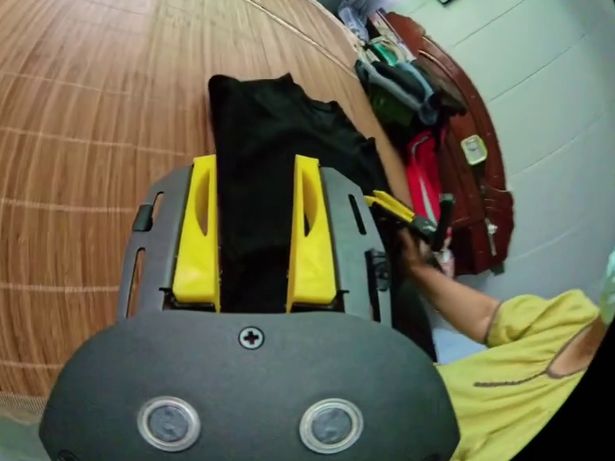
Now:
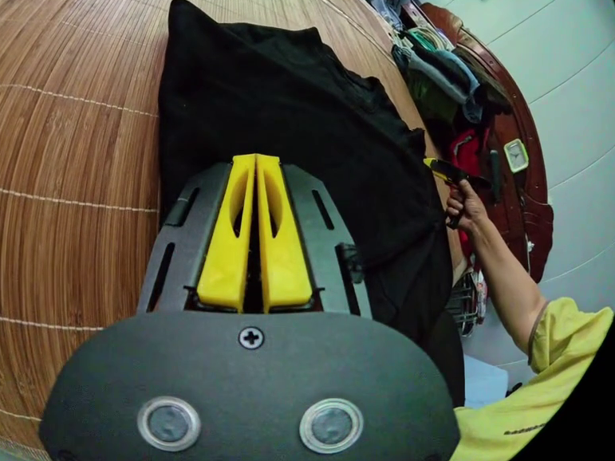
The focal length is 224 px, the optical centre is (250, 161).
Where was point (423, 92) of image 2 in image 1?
[381, 102]
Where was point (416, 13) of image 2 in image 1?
[381, 22]
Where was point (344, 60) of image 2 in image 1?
[311, 90]
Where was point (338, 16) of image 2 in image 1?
[307, 45]
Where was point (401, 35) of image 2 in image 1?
[365, 47]
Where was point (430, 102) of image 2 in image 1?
[387, 110]
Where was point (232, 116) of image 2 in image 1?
[243, 153]
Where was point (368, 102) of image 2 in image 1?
[329, 125]
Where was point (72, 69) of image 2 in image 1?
[149, 130]
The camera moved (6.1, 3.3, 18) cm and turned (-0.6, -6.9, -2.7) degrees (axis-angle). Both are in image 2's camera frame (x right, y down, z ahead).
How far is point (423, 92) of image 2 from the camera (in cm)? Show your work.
Same point in image 1: (381, 102)
Lens distortion: too large to triangulate
Estimated depth ≈ 95.4 cm
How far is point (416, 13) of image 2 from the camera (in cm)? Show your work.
Same point in image 1: (381, 22)
Lens distortion: too large to triangulate
Estimated depth ≈ 191.8 cm
